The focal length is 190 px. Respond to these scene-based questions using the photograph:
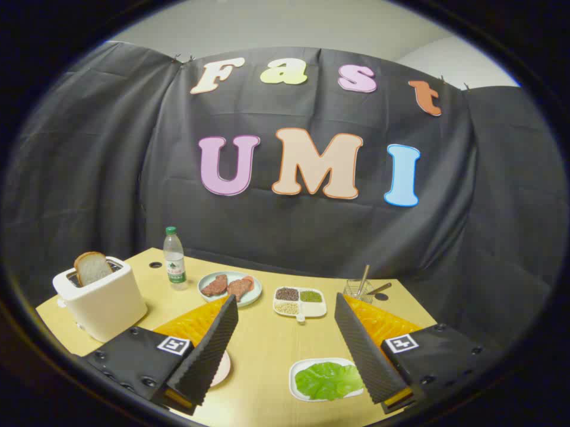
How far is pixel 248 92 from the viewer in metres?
0.795

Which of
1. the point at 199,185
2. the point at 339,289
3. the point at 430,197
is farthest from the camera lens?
the point at 199,185

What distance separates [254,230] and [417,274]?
2.774ft

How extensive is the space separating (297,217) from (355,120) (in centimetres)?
58.8

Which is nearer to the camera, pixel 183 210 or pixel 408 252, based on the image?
pixel 408 252

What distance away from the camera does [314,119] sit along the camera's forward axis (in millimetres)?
775

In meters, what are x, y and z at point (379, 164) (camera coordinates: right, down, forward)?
(0.420, -0.256, 0.774)

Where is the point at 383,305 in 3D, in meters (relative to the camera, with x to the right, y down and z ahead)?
(0.332, 0.353, 0.526)

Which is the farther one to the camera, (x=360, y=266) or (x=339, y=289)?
(x=360, y=266)

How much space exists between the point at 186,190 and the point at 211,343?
3.113 feet

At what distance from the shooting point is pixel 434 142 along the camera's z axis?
27.79 inches

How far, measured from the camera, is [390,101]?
72.1 cm

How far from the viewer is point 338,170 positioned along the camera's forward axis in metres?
0.797

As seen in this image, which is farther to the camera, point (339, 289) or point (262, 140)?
point (262, 140)

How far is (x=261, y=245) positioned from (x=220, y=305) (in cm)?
78.0

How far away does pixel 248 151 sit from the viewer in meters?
0.830

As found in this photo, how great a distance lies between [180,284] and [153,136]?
0.916m

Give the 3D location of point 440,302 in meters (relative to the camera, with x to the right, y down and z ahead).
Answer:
(0.811, 0.526, 0.659)

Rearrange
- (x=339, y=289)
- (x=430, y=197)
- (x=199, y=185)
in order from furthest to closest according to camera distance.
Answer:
(x=199, y=185) → (x=430, y=197) → (x=339, y=289)

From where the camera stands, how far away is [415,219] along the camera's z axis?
0.744m

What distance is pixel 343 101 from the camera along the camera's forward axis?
0.750 metres

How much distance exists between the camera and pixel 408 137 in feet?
2.398

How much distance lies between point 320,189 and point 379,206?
0.278m
